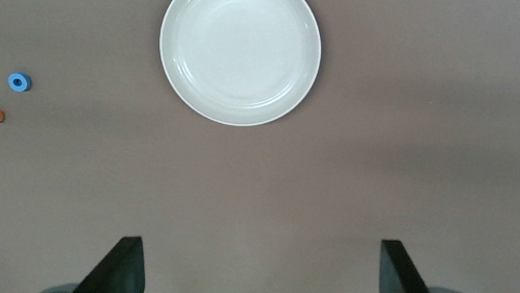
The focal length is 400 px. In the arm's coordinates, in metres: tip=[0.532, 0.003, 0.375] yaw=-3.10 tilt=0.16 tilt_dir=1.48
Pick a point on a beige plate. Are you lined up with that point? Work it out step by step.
Beige plate: at (240, 46)
Spot straight below the gripper: (286, 69)
Offset right in the picture ≈ -0.059 m
Offset up in the picture ≈ 0.030 m
Picture right, in the arm's axes = (cos(yaw), sin(yaw)) = (cos(-3.10), sin(-3.10)) = (-0.999, -0.042)
Picture up, in the arm's axes = (-sin(yaw), cos(yaw)) = (0.042, -0.999)
Move = offset right × picture right + offset up × picture up = -0.059 × (-0.999, -0.042) + 0.030 × (0.042, -0.999) = (0.060, -0.027) m
New position = tip + move = (0.532, 0.003) + (0.060, -0.027) = (0.592, -0.024) m
Distance to move = √(0.060² + (-0.027)²) = 0.066 m
Lined up (within 0.02 m)? 0.066 ≥ 0.02, so no
